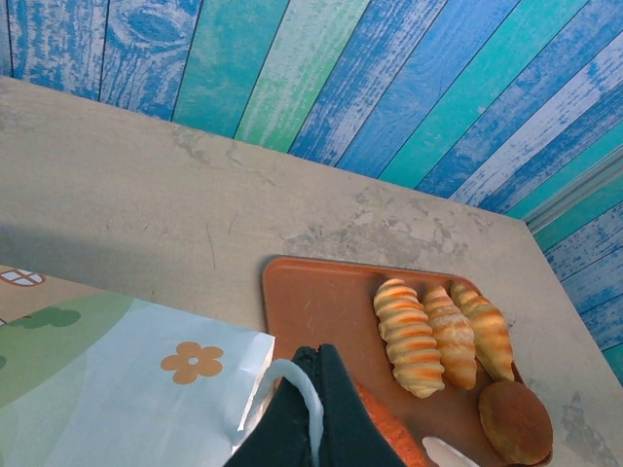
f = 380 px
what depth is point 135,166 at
Roughly 46.1 cm.
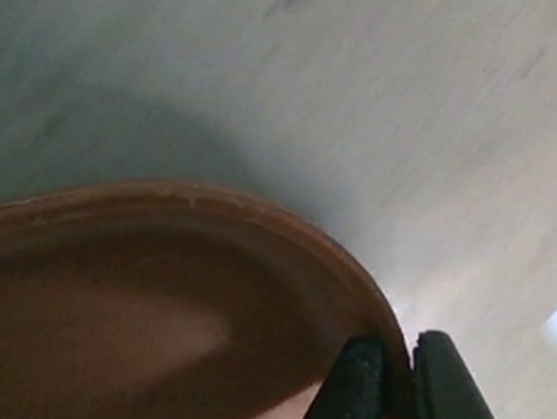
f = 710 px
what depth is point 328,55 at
Roughly 9.9 cm.
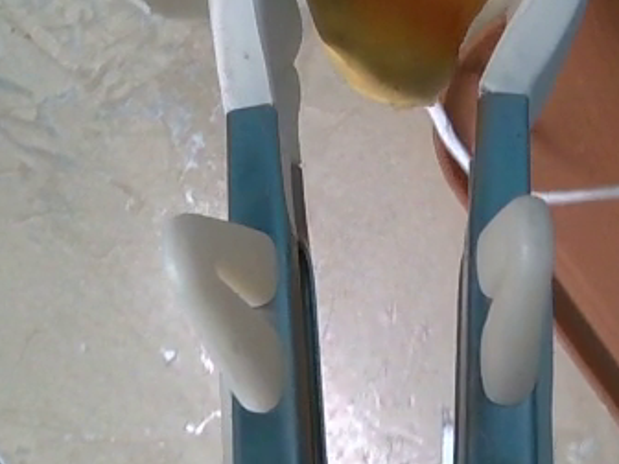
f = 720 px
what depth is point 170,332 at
Roughly 27.2 cm.
